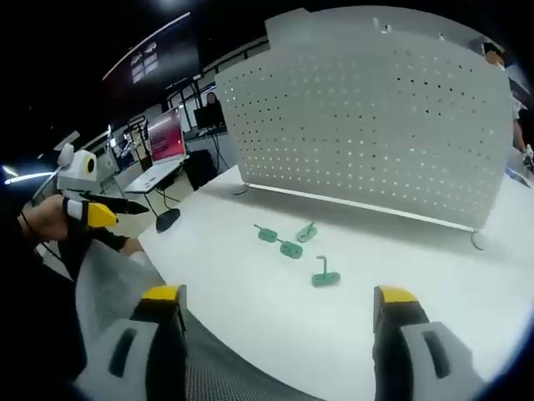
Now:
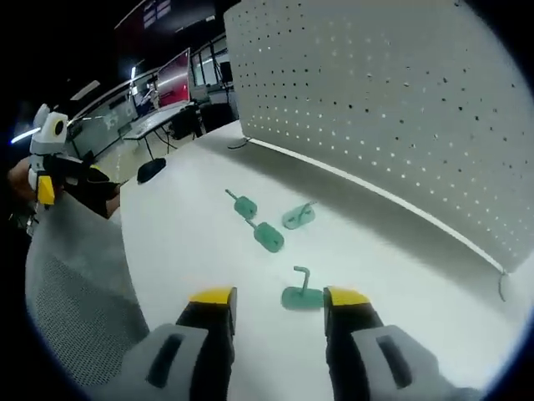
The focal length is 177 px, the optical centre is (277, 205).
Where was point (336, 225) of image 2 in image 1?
[333, 233]
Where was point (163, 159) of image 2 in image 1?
[177, 209]
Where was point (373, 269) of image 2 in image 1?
[365, 253]
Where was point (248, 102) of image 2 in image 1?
[246, 154]
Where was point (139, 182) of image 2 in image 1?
[159, 231]
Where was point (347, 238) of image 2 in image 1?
[342, 239]
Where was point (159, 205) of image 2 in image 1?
[190, 246]
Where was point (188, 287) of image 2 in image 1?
[243, 296]
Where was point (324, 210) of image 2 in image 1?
[323, 226]
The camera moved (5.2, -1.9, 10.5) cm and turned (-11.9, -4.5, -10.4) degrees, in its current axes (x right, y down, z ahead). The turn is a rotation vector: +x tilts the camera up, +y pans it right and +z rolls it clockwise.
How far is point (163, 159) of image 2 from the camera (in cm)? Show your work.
In image 1: (177, 209)
Lens distortion: too large to triangulate
Depth by eye ≈ 41.6 cm
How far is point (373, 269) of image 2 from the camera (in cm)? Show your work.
In image 1: (365, 253)
Lens distortion: too large to triangulate
Depth by eye ≈ 17.3 cm
